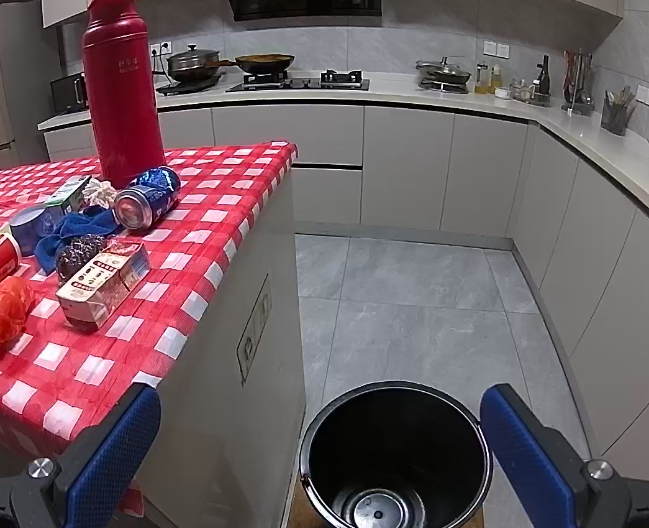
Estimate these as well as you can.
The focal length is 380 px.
camera range to the L-shaped counter at [626, 158]: 42.2 inches
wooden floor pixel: Not found
the surface at [209, 430] distance to camera: 16.2 inches
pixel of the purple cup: No purple cup visible
the surface at [313, 23] depth estimate: 76.2 inches
black bucket pixel: [348, 444]
